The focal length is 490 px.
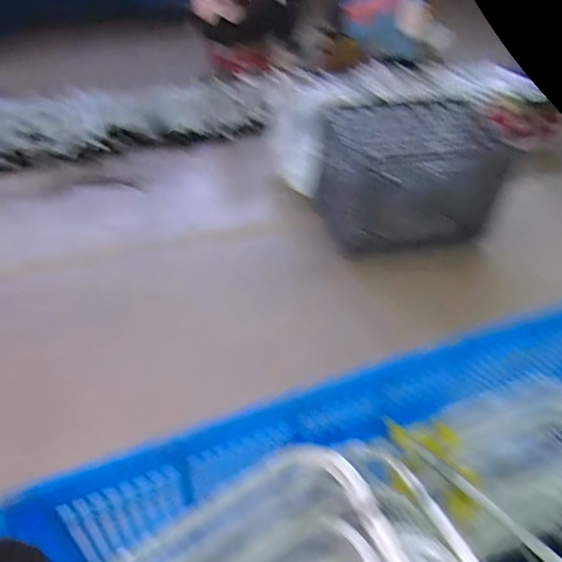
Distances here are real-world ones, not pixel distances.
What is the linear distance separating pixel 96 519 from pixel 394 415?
1.482ft

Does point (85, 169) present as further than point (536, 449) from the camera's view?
Yes

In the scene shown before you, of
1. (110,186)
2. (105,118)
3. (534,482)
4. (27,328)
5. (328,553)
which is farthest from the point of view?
(105,118)

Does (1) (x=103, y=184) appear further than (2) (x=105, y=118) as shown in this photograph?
No

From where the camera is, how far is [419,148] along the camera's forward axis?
1.65 meters

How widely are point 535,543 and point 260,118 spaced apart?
211.3 cm

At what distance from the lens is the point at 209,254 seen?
213.9 centimetres

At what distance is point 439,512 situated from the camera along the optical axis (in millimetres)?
600

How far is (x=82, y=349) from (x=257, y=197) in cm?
111.8

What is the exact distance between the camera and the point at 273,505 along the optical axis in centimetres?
67.6

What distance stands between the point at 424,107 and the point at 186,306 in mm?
1307

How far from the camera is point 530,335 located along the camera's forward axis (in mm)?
810

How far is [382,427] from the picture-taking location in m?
0.78

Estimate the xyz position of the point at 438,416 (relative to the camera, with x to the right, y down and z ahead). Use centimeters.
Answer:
(26.5, 22.9, 83.0)

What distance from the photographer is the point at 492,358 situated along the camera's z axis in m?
0.82

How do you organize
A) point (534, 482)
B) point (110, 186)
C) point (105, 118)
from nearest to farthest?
1. point (534, 482)
2. point (110, 186)
3. point (105, 118)

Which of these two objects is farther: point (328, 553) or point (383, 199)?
point (383, 199)

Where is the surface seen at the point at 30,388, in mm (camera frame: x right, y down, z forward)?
(-1142, 491, 2245)

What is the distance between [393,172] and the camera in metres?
1.68

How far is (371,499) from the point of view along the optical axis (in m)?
0.59

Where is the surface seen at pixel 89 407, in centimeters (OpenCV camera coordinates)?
(-89.3, 58.7, 229.1)

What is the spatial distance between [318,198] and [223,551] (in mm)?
1556

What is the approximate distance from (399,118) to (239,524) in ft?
4.94
